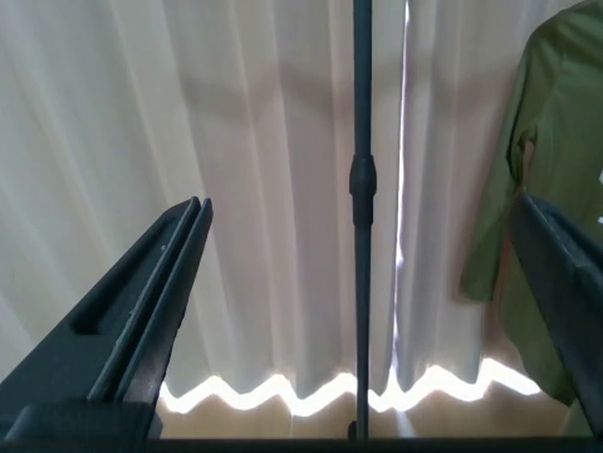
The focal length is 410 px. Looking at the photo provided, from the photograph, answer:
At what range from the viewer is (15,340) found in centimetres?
106.8

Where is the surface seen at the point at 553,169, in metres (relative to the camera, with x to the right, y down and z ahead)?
(0.319, -0.072, 0.491)

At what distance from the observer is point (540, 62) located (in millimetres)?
465

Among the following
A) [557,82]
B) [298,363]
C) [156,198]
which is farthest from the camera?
[298,363]

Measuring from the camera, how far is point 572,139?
460 millimetres

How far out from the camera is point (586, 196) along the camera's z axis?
465 mm

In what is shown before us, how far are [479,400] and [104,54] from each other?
3.527 ft

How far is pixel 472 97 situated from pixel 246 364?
0.802 meters

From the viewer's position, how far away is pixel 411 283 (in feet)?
2.749

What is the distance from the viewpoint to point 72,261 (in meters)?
0.900

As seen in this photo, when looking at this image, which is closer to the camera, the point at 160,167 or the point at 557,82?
the point at 557,82

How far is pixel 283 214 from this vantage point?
78.4 centimetres

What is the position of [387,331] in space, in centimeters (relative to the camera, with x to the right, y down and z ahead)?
(19.5, 23.4, 90.0)

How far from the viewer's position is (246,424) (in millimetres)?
1041

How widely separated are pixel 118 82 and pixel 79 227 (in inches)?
12.79

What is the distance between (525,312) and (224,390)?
79.5cm

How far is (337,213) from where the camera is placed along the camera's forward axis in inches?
30.77

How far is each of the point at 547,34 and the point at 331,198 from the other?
42.4 centimetres

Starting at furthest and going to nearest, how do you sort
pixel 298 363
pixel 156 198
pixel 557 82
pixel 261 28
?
pixel 298 363 → pixel 156 198 → pixel 261 28 → pixel 557 82

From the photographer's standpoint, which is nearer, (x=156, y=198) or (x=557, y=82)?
(x=557, y=82)

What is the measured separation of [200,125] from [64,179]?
0.293 meters

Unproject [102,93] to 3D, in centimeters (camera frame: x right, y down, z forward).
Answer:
(-32.5, -21.8, 68.9)
